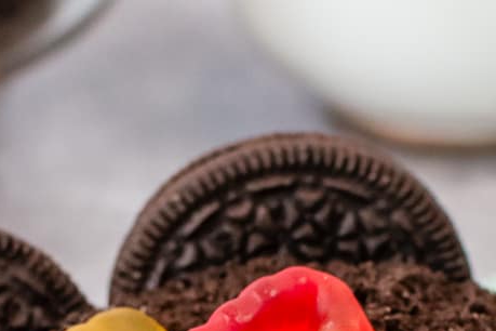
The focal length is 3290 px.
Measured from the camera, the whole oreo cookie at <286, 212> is 18.4 inches away.
